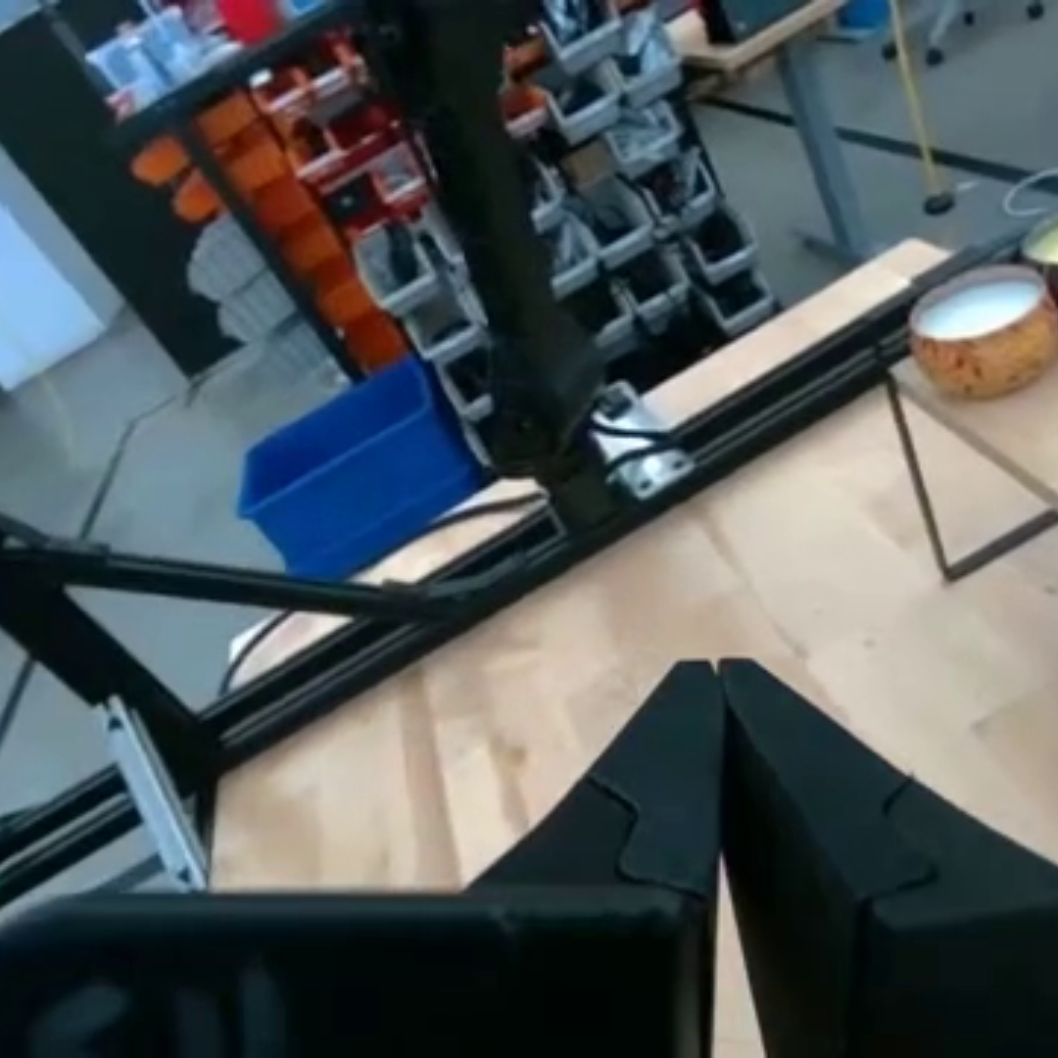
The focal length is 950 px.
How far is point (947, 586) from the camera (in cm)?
55.7
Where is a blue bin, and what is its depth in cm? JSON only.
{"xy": [362, 468], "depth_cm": 222.1}
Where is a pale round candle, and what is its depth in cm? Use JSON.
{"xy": [988, 307], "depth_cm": 41.8}
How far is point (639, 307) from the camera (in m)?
2.33
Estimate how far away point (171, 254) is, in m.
4.10
